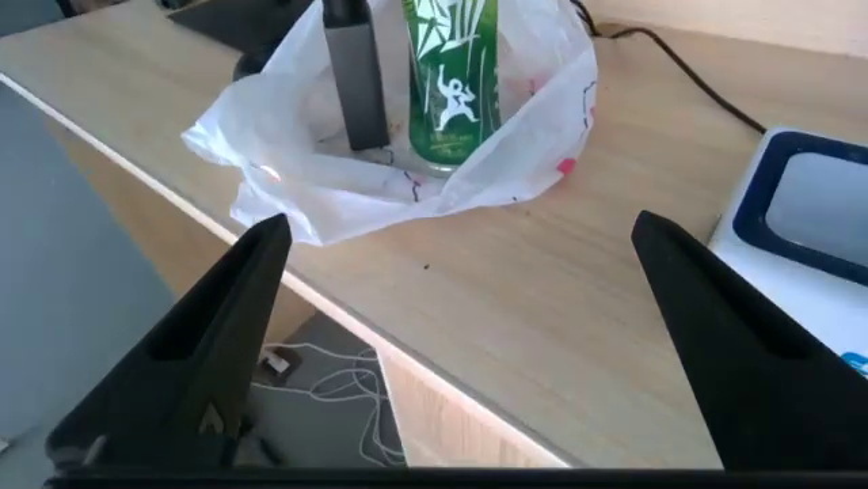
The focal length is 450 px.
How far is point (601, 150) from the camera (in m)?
0.339
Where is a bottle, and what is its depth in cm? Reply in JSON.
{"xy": [450, 25], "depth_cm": 24.5}
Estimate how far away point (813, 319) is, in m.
0.178
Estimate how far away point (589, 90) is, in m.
0.324
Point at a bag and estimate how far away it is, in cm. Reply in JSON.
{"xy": [269, 131], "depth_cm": 32.0}
